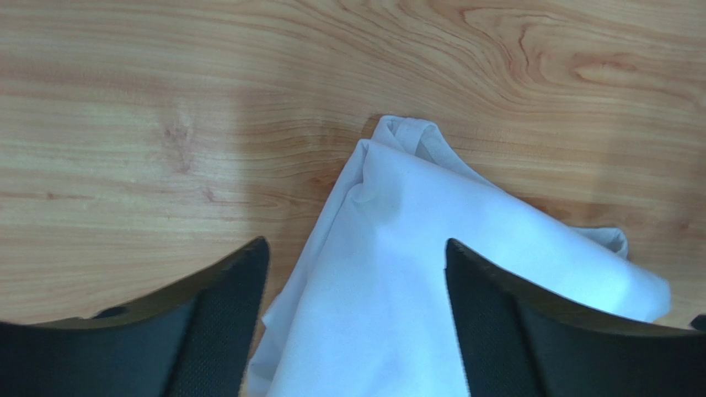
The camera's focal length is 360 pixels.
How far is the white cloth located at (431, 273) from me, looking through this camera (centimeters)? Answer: 20.5
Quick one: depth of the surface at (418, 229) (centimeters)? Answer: 19.4
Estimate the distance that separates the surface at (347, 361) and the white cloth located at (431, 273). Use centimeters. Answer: 6.8
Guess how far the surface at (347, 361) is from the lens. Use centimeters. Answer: 19.9
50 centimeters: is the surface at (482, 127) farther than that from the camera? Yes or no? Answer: No.
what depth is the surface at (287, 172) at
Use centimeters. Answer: 20.4
